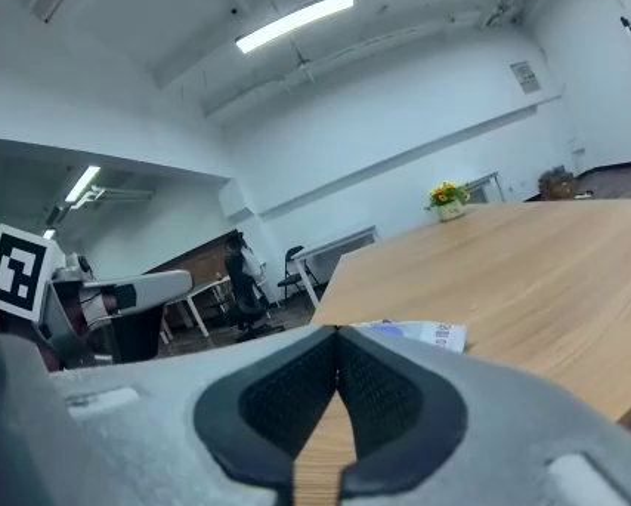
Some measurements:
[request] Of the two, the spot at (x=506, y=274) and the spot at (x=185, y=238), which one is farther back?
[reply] spot at (x=185, y=238)
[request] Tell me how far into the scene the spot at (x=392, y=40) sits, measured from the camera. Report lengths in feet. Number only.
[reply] 7.2
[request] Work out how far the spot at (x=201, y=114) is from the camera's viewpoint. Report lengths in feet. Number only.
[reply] 8.9
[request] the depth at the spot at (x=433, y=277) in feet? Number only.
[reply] 1.5
